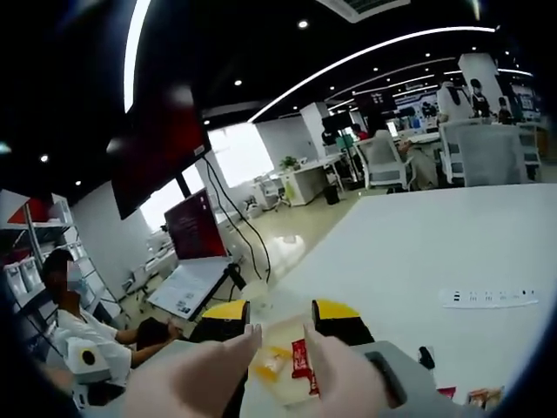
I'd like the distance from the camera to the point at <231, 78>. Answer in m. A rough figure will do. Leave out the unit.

2.7

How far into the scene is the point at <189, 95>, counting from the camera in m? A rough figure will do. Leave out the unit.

0.3

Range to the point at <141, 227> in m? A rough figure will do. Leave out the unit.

3.1

